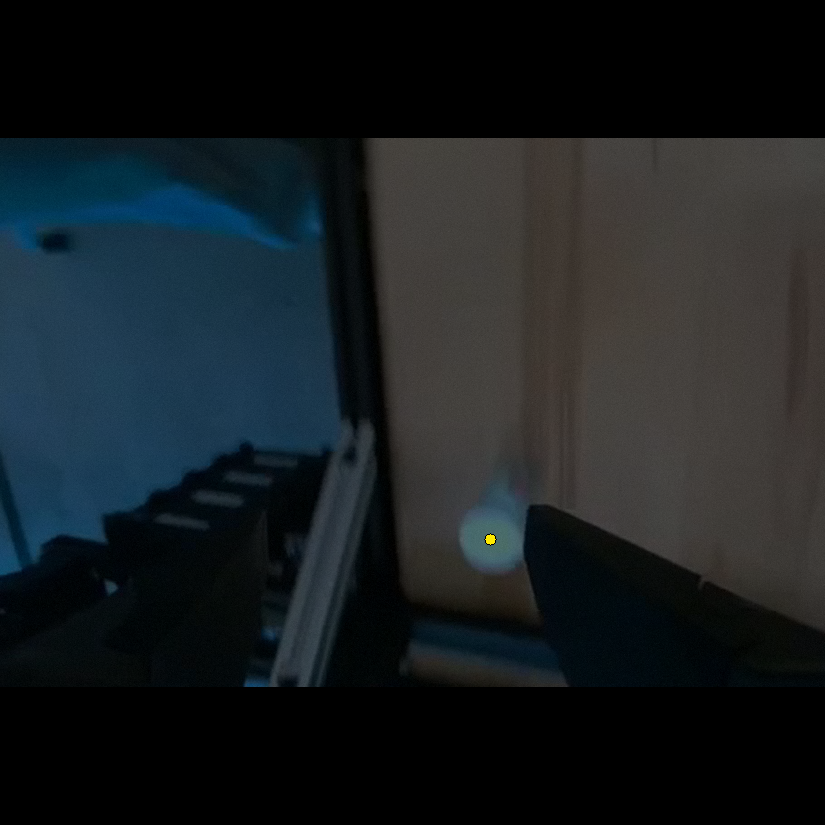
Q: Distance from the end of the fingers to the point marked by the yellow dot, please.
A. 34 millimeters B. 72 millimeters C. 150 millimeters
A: C.
